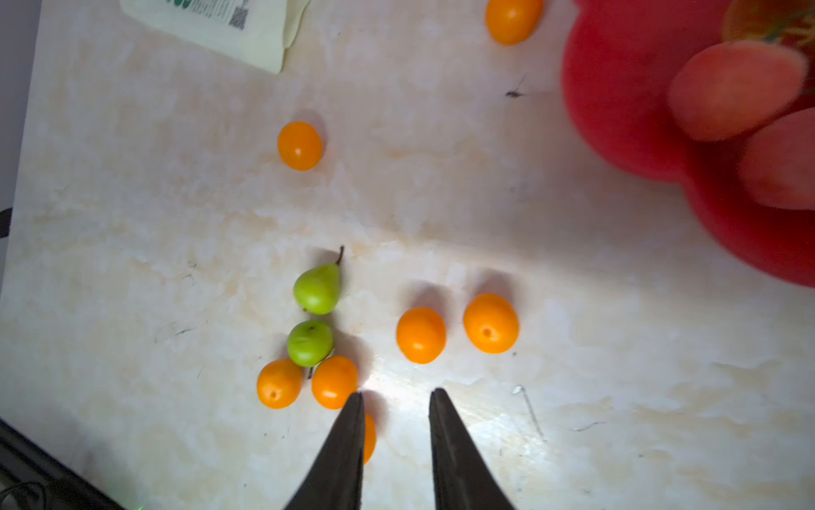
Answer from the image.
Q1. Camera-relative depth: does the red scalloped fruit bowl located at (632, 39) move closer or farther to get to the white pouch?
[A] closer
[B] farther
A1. [B] farther

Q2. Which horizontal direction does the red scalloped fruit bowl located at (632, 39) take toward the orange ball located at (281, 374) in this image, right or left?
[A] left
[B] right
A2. [A] left

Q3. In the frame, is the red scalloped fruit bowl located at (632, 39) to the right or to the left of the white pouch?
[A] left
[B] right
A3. [B] right

